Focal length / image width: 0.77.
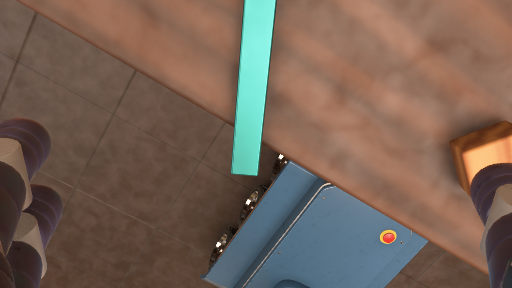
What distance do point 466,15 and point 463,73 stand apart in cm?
4.5

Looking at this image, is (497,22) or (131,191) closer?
(497,22)

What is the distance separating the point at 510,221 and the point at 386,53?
23.8cm

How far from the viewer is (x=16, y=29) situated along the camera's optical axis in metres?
1.18

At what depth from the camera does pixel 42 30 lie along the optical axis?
1.18 meters

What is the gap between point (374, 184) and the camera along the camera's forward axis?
35.9 cm

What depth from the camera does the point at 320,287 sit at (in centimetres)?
121.8

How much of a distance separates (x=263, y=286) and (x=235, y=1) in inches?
41.97

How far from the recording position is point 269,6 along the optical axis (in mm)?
286

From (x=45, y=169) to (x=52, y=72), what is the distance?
349 millimetres

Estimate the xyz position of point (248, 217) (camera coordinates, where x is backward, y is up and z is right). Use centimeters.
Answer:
(-120.2, -22.2, -2.3)

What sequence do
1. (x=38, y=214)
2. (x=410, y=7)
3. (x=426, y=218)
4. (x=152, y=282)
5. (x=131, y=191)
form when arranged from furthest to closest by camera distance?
(x=152, y=282) → (x=131, y=191) → (x=426, y=218) → (x=410, y=7) → (x=38, y=214)

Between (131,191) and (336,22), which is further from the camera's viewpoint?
(131,191)

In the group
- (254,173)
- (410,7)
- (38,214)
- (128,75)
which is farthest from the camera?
(128,75)

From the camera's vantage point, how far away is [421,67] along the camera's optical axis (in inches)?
12.48

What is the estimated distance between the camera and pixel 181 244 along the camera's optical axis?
148.7cm

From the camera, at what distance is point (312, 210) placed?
1.11 metres

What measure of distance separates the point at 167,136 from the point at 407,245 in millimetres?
842

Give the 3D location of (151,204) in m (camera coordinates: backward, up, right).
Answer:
(-1.418, -0.216, -0.373)

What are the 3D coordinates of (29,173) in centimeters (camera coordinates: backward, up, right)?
(-10.7, -0.8, -6.1)

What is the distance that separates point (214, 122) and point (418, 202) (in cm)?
97.8

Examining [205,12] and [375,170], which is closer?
[205,12]

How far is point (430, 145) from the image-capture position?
344mm
